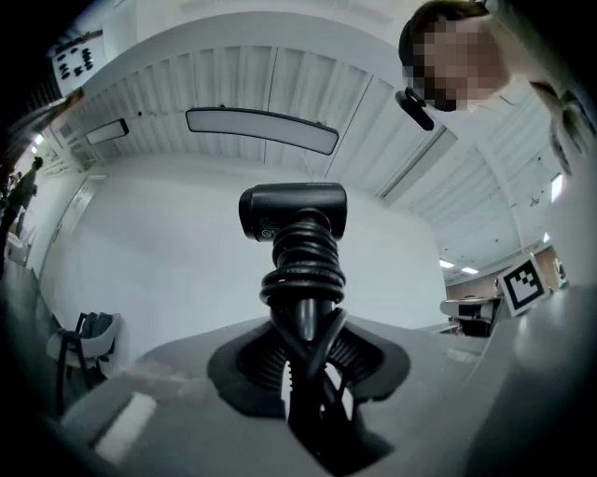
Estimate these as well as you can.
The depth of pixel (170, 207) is ninety-eight centimetres.
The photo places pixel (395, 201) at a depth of one hundred thirty-seven centimetres.
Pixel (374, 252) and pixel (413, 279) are fifty-seven centimetres apart.
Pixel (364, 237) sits one hundred twenty-five centimetres from the camera.
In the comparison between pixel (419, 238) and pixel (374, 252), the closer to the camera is pixel (374, 252).
